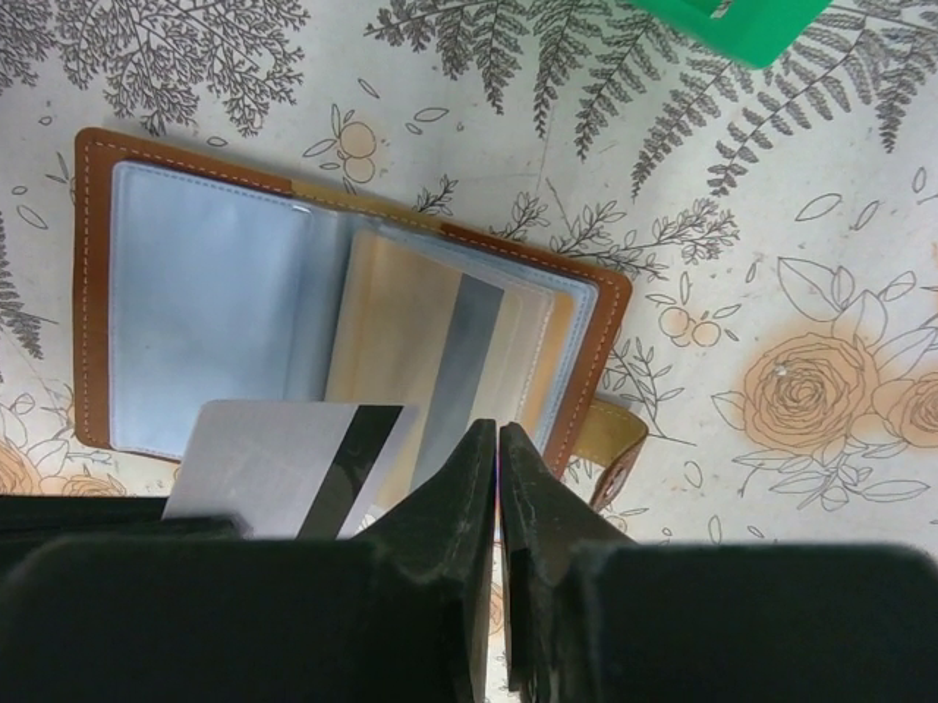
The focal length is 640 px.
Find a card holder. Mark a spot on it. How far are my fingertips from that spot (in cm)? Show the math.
Where the fingertips would meet: at (496, 437), depth ≈ 14.9 cm
Card holder: at (220, 267), depth ≈ 18.1 cm
Forward = object depth - fingertip depth = 18.1 - 14.9 = 3.2 cm
Right of the fingertips ≈ -7.9 cm
Down from the fingertips ≈ -4.5 cm
Straight-line distance = √(forward² + right² + down²) = √(3.2² + (-7.9)² + (-4.5)²) = 9.6 cm
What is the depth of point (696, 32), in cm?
13.1
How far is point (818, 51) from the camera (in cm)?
15.8
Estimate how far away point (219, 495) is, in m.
0.141
